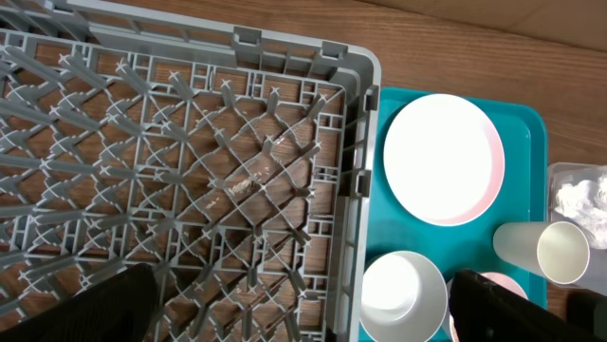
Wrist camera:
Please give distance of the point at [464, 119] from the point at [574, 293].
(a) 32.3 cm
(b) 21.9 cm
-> a
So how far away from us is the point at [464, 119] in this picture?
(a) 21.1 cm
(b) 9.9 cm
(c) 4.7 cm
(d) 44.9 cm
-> d
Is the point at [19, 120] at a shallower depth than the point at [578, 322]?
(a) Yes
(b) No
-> a
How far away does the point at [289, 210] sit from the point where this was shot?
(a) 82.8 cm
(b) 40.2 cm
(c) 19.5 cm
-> b
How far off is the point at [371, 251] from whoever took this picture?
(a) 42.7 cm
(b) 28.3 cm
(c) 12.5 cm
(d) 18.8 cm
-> a
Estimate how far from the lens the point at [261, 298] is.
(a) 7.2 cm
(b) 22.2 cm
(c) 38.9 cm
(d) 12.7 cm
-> c
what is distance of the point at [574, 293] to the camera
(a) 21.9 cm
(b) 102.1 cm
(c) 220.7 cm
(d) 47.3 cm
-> d
